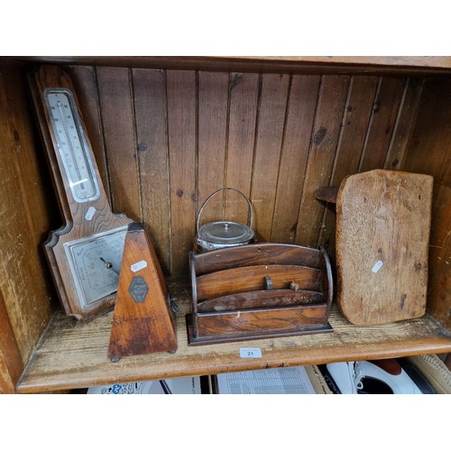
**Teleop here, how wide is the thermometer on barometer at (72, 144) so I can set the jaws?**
56 millimetres

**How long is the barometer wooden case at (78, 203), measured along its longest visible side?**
Somewhere around 494 millimetres.

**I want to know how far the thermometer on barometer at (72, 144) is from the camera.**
It's about 698 millimetres away.

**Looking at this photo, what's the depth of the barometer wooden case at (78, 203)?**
That's 715 millimetres.

